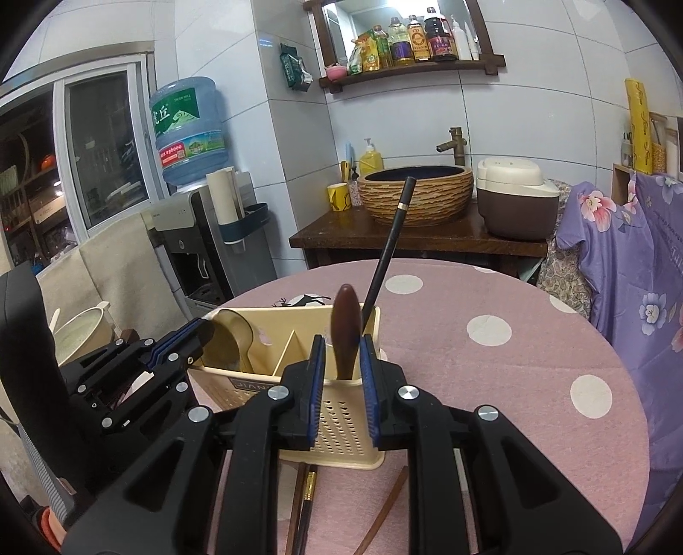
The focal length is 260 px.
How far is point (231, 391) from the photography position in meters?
0.159

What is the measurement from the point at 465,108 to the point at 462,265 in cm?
72.5

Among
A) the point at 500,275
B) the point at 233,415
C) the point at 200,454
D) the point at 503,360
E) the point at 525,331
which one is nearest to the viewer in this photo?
the point at 200,454

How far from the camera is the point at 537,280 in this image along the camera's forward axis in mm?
565

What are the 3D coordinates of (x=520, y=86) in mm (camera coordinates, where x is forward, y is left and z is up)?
(625, -685, 726)

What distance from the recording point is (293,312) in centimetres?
20.1

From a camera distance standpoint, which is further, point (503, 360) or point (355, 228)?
point (355, 228)

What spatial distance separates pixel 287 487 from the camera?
0.192 metres

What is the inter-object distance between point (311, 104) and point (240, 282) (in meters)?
0.765

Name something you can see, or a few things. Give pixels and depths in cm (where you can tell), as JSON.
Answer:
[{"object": "metal spoon", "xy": [229, 337], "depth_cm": 20.1}, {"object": "pink dotted tablecloth", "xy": [491, 384], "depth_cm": 25.5}, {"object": "brown wooden handle", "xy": [345, 329], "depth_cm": 12.4}, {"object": "single brown stick", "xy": [384, 512]}, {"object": "cream slotted caddy", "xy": [346, 410], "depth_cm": 14.5}, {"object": "black chopstick", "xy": [386, 256], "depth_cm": 17.1}]

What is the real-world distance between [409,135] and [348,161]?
0.284 metres

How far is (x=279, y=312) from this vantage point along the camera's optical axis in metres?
0.202

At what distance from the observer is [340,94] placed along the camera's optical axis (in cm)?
95.6

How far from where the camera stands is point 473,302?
397 millimetres

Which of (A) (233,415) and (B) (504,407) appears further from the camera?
(B) (504,407)

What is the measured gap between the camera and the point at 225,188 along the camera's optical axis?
2.267 feet

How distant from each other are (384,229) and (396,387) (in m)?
0.715

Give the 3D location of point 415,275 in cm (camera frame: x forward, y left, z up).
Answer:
(50.6, -14.6, 0.1)
